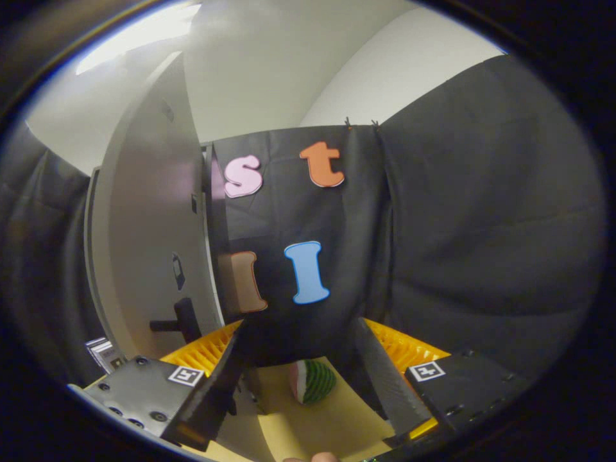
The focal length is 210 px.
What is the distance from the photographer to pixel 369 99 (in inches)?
40.09

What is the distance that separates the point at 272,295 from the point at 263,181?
1.981ft

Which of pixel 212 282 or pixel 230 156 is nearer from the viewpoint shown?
pixel 212 282

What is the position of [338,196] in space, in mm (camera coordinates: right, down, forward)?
(142, -187, 961)

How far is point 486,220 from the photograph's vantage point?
0.441 m

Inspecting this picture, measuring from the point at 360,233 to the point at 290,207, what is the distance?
0.337 m

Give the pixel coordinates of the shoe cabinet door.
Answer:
(153, 256)

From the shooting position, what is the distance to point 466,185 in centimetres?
50.3

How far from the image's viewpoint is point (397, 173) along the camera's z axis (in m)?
0.835

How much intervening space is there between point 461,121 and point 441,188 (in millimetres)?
297

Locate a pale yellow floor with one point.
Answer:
(332, 424)

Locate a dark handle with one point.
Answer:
[181, 321]

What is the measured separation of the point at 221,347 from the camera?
0.331ft

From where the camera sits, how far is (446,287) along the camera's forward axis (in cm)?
57.6

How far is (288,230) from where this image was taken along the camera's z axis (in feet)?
3.044

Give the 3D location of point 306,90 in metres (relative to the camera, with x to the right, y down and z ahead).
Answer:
(-0.011, -1.682, 1.711)

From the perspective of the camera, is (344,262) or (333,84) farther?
(333,84)

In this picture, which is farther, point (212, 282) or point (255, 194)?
point (255, 194)

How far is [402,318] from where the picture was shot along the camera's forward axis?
2.501 ft

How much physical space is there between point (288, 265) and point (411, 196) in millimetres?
621
